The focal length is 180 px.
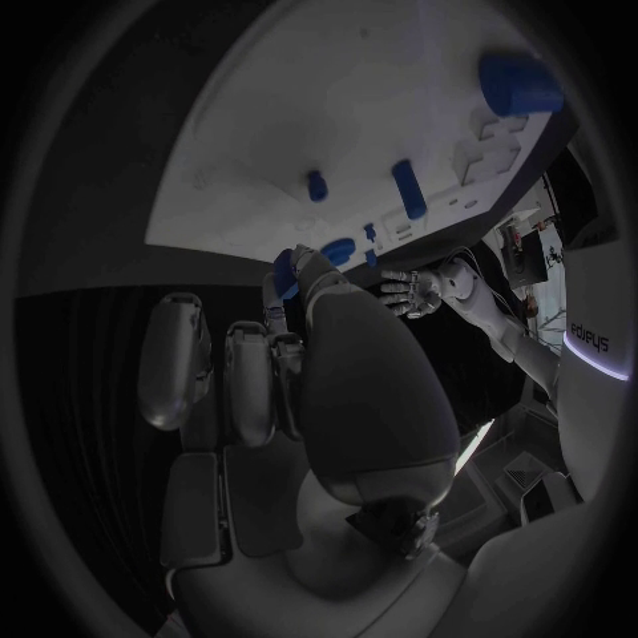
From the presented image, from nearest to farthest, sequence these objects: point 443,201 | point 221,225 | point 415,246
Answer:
point 221,225 < point 443,201 < point 415,246

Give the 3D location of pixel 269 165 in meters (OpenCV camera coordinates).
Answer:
(-0.028, -0.076, 0.092)

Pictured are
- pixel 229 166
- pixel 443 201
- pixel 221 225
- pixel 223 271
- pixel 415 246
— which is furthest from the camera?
pixel 415 246

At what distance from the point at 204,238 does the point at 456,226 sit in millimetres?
468

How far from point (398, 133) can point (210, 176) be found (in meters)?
0.129

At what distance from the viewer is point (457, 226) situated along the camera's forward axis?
0.308m

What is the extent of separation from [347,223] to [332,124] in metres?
0.151

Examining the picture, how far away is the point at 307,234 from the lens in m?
0.221

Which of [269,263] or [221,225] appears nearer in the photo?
[221,225]

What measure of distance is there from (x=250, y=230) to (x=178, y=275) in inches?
4.95

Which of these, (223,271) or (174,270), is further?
(223,271)

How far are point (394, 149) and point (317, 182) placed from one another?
6.1cm

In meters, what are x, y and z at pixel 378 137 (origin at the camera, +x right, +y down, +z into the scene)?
(0.041, -0.093, 0.088)

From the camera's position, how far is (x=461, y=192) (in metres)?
0.164

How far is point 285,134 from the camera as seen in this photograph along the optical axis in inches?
2.99

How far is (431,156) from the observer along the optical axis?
119 mm

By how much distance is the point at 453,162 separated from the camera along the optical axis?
12.4 cm

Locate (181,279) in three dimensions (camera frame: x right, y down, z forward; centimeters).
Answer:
(-19.6, -4.5, 21.5)

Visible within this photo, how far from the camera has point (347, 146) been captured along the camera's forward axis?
9.3 cm

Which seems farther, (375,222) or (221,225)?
(375,222)

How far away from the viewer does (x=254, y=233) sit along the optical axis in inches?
7.17

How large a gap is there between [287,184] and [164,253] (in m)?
0.150

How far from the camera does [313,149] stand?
9.0 cm
